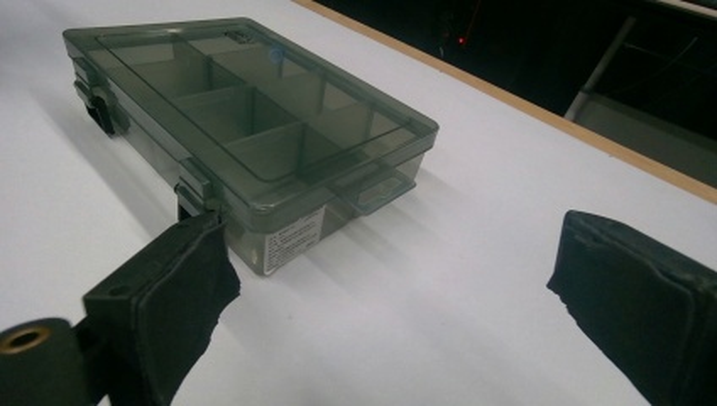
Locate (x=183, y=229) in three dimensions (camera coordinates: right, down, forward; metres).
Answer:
(-0.038, 0.006, 0.081)

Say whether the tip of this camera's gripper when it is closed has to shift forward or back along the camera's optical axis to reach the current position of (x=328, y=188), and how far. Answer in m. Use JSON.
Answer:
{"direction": "forward", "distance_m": 0.052}

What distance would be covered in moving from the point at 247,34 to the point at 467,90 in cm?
24.0

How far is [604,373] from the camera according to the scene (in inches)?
6.66

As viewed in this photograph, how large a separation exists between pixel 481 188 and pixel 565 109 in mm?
1521

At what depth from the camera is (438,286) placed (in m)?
0.188

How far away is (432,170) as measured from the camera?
0.886 ft

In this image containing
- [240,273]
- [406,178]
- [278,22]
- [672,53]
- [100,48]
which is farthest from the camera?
[672,53]

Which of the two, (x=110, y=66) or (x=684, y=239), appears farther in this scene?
(x=684, y=239)

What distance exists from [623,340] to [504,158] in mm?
254

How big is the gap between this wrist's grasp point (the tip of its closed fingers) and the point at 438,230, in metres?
0.116

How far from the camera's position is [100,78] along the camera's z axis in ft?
0.663

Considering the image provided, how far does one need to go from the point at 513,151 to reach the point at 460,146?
0.052m

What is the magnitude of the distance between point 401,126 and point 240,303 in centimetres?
12.9

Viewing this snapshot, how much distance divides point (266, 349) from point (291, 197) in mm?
62

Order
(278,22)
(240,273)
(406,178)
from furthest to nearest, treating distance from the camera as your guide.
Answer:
(278,22)
(406,178)
(240,273)

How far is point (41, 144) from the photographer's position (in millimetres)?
209

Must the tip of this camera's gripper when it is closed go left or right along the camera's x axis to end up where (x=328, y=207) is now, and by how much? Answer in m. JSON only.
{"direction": "left", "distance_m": 0.023}

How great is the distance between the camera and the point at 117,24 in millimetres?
355

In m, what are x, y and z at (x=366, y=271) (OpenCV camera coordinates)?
(0.005, 0.034, 0.186)

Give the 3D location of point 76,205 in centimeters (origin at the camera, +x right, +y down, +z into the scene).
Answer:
(-13.9, 0.1, 18.1)

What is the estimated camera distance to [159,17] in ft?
1.280

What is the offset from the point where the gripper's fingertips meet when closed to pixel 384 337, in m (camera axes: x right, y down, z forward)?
(0.003, 0.050, 0.048)

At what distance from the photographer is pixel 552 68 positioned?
1.514m

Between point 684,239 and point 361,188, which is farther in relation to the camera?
point 684,239

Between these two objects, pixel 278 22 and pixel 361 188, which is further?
pixel 278 22

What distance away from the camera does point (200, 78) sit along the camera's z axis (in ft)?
0.813
